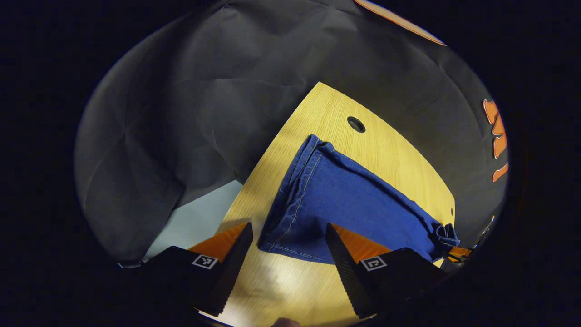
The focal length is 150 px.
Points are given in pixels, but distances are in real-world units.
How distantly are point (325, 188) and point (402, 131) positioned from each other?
1.261ft

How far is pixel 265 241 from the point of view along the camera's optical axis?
5.44 inches

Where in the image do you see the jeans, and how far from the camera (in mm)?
(344, 204), 188 mm

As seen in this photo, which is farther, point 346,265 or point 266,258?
point 266,258

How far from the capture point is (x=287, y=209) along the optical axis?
16.0 centimetres

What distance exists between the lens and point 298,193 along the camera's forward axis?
0.17 meters

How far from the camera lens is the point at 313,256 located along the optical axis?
14.2 cm

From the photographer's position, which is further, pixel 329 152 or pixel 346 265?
pixel 329 152

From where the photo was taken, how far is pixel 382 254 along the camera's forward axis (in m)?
0.07

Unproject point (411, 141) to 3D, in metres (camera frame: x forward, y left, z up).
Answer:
(0.359, -0.407, 0.097)

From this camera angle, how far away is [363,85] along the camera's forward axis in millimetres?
293

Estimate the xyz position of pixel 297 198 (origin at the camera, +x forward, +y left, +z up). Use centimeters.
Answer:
(17.1, -0.9, -4.4)

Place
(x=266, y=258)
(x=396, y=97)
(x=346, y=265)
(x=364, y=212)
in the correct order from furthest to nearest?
(x=396, y=97)
(x=364, y=212)
(x=266, y=258)
(x=346, y=265)

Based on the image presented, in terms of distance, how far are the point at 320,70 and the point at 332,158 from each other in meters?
0.29

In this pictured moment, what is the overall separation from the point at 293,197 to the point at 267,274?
0.381 ft

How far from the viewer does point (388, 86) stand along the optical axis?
0.25m

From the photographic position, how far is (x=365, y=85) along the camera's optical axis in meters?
0.29

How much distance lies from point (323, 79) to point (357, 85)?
9.6cm
